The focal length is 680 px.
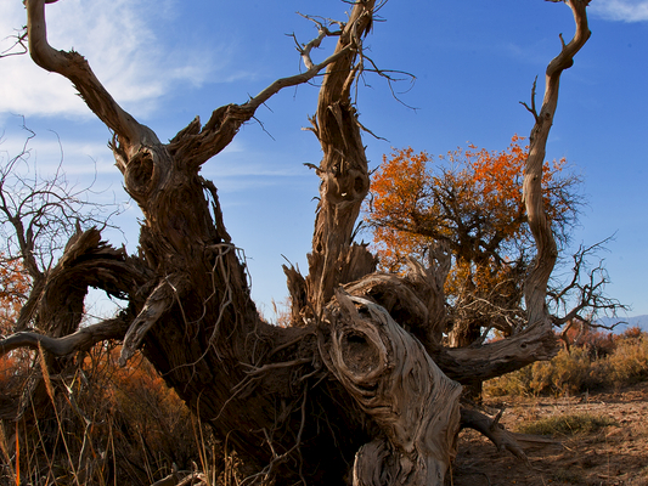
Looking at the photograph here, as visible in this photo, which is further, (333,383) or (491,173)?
(491,173)

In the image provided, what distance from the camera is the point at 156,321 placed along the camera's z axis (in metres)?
4.89

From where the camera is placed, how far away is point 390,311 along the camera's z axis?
5.42 metres

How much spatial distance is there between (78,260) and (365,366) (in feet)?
7.92

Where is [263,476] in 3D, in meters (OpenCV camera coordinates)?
(-0.49, 1.91, 5.42)

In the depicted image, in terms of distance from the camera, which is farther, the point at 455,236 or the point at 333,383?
the point at 455,236

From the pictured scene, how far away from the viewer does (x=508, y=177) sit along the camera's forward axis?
14.3 metres

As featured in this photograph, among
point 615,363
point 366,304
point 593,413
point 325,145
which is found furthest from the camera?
point 615,363

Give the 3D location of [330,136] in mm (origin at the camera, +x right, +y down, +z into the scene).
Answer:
(54, -929, 6017)

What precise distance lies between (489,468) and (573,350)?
631 cm

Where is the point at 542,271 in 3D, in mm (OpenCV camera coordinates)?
(2097, 278, 6473)

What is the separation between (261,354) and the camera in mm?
5345

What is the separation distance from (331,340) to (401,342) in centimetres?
56

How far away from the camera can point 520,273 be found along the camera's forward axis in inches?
485

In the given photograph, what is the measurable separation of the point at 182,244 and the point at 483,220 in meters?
9.59

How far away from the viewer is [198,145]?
16.1 feet

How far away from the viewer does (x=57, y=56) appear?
4.53m

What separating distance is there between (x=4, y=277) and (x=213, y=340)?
324 cm

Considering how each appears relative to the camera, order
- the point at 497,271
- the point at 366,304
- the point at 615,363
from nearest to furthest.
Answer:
the point at 366,304, the point at 615,363, the point at 497,271

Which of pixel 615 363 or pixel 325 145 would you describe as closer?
pixel 325 145

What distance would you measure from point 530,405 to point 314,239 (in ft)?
17.8

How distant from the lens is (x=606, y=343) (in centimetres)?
1593

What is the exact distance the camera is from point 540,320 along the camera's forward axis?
609cm
